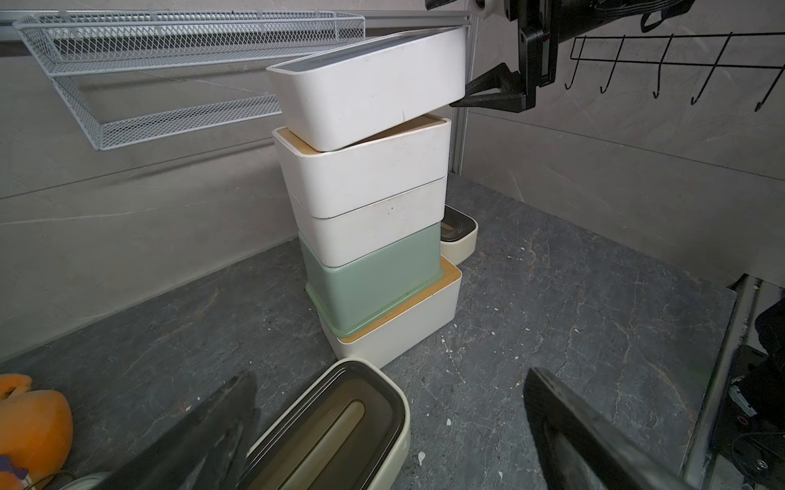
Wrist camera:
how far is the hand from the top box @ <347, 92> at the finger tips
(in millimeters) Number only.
205
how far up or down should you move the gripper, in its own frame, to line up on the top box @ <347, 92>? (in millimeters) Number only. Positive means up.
84
